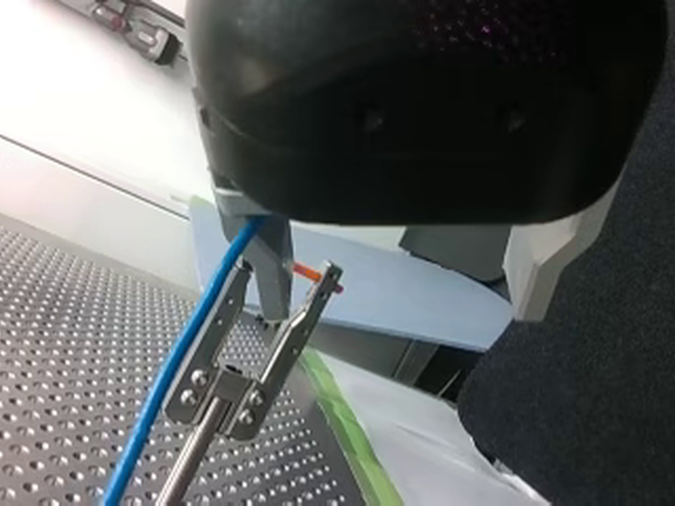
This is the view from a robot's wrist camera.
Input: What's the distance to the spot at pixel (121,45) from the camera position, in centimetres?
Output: 131.5 cm.
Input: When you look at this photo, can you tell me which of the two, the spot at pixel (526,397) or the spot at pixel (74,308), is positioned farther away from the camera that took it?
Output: The spot at pixel (526,397).
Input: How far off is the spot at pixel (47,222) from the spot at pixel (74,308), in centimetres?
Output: 72.1 cm.
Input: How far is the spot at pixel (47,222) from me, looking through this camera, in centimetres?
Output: 121.2 cm.
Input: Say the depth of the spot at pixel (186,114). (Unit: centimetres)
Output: 138.5 cm.
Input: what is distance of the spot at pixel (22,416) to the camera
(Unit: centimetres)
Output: 36.1 cm.
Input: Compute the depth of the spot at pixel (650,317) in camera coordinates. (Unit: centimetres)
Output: 76.8 cm.
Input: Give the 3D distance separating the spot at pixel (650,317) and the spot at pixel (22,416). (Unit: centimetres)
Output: 68.9 cm.
